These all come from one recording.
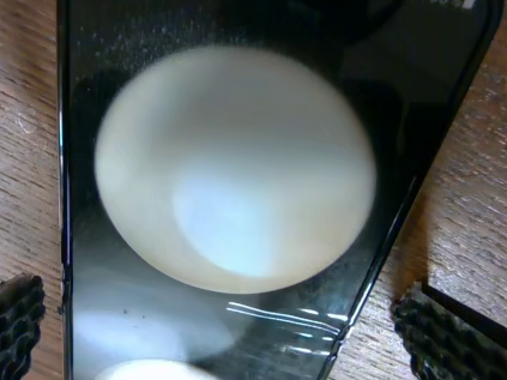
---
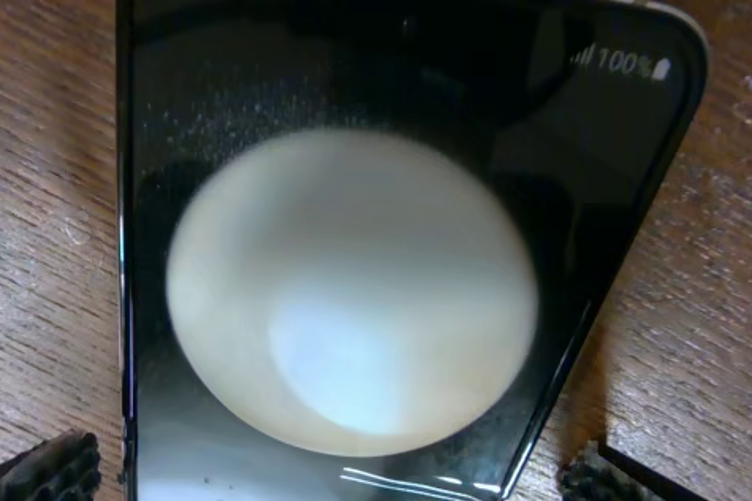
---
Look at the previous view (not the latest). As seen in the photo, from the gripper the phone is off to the right.
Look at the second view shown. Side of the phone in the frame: right.
